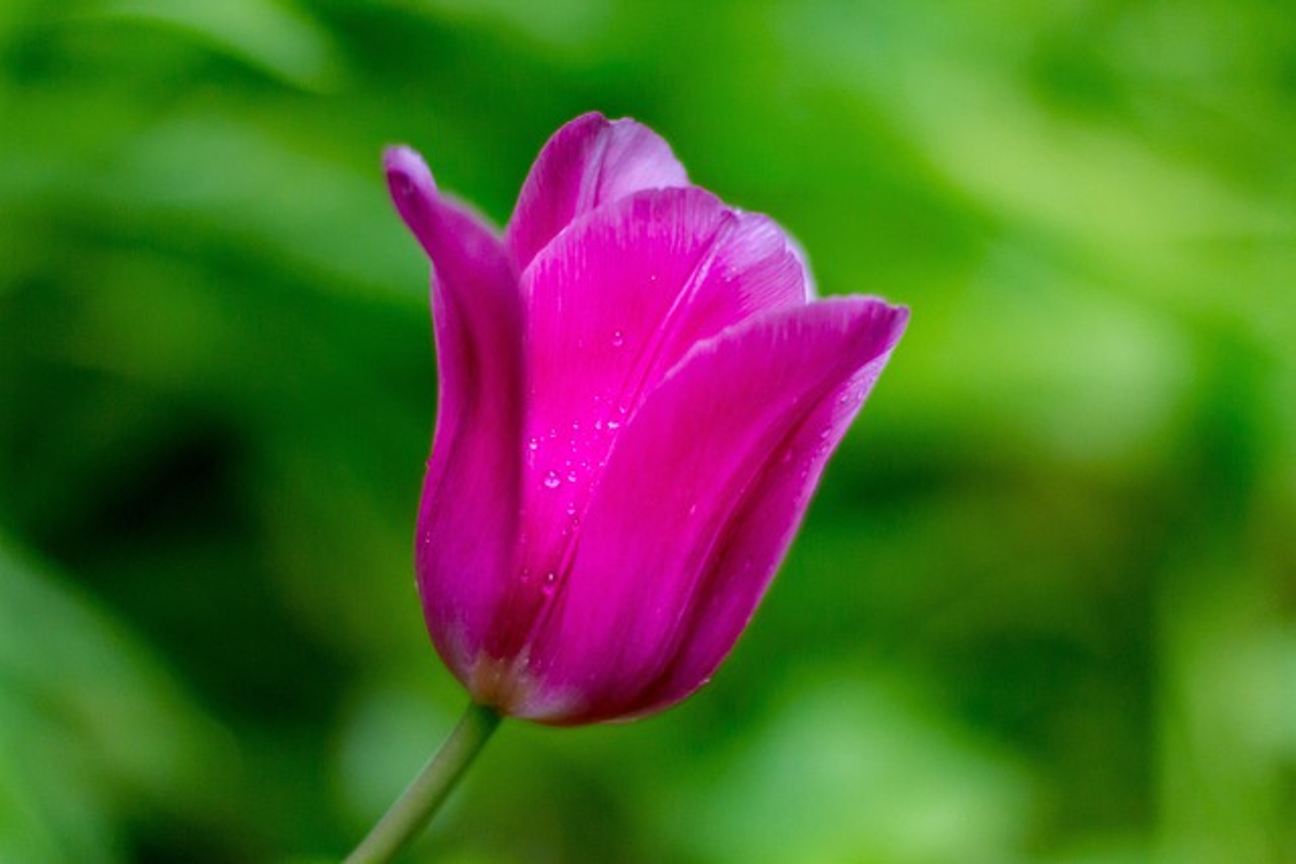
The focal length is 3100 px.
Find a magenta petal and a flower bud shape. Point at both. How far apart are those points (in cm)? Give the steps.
Magenta petal: at (466, 419), depth ≈ 31.4 cm
Flower bud shape: at (616, 423), depth ≈ 31.5 cm
Gap in the image plane ≈ 1.5 cm
Depth gap = 31.5 − 31.4 = 0.1 cm
Total distance = √(gap in the image plane² + depth gap²) = √(1.5² + 0.1²) = 1.5 cm
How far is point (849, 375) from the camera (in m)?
0.306
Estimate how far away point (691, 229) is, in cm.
30.9
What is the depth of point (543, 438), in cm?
31.4
